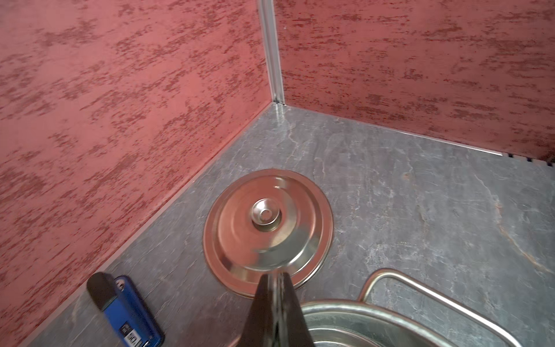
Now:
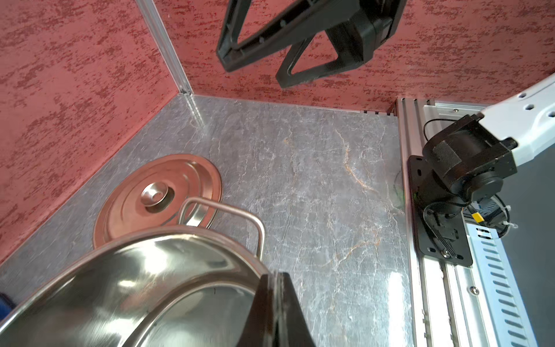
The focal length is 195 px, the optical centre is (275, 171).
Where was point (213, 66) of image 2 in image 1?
[315, 80]
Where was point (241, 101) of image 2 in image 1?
[343, 120]
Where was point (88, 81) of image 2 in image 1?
[211, 87]
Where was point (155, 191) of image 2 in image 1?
[265, 209]
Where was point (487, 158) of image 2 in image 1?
moved
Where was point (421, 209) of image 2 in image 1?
moved
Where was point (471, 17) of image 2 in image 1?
out of view
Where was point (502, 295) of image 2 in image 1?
out of view
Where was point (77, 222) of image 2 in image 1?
[187, 221]
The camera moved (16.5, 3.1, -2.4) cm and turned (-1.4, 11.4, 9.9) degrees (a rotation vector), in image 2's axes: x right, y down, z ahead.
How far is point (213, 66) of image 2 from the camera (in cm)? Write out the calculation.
Same point in image 1: (315, 80)
Lens distortion: small, but non-square pixels can throw off triangulation
Estimated depth ≈ 66.2 cm
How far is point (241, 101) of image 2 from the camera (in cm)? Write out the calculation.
Same point in image 1: (343, 120)
Lens distortion: small
Without the rotation = (343, 120) rotated by (1.4, -11.4, -9.9) degrees = (293, 110)
Parallax in x = 293 - 241 = 52 px
Pixels from centre = 293 - 275 = 18 px
Depth = (focal length × move right - pixels from centre × move ahead) / parallax = (195 × 16.5 - 18 × (-2.4)) / 52 = (3217.5 - (-43.2)) / 52 = 3260.7 / 52 = 62.7 cm
